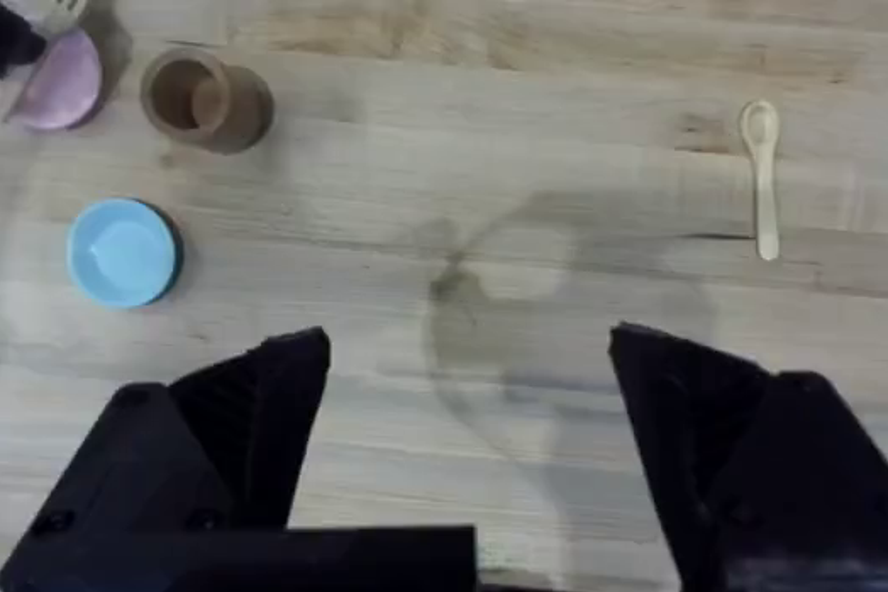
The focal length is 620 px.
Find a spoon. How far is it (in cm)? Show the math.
Pixel: (760, 124)
Opposite edges: (760, 100), (760, 255)
Size in pixels = 255 − 100 = 155 px
True size ≈ 10.9 cm
Depth = focal length × true size / size in pixels = 620 × 10.9 / 155 = 43.6 cm
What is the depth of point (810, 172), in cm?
44.0
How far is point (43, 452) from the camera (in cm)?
46.9
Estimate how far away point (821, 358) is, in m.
0.451
